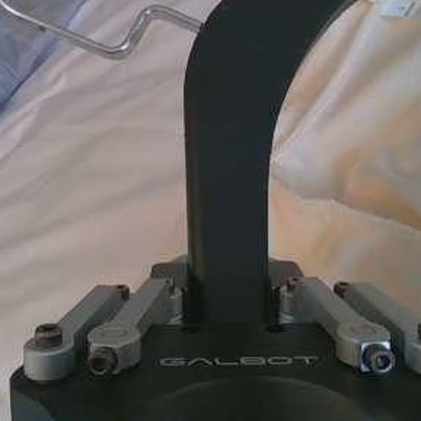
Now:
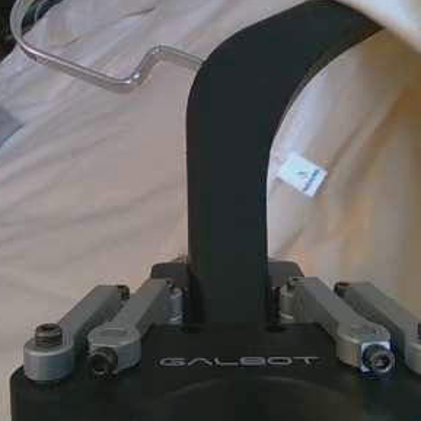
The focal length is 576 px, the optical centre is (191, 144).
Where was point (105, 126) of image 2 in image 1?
out of view
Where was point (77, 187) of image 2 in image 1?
[175, 39]
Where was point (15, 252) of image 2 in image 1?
[134, 106]
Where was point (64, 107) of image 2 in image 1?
out of view
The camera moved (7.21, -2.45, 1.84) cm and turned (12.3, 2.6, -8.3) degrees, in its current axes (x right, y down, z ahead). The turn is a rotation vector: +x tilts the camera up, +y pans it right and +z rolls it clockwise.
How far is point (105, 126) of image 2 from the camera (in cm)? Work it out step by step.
Same point in image 1: out of view, so can't triangulate
Depth by eye ≈ 62.3 cm
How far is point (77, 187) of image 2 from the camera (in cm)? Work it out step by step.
Same point in image 1: (175, 39)
Lens distortion: small
Corrected for the turn = (175, 39) rotated by (-12.3, -2.6, 8.3) degrees = (155, 160)
Parallax in x = 155 - 77 = 78 px
Pixels from centre = 155 - 191 = -36 px
Depth = (focal length * move right - pixels from centre * move ahead) / parallax = (576 * 7.21 - (-36) * 1.84) / 78 = (4152.96 - (-66.24)) / 78 = 4219.2 / 78 = 54.1 cm
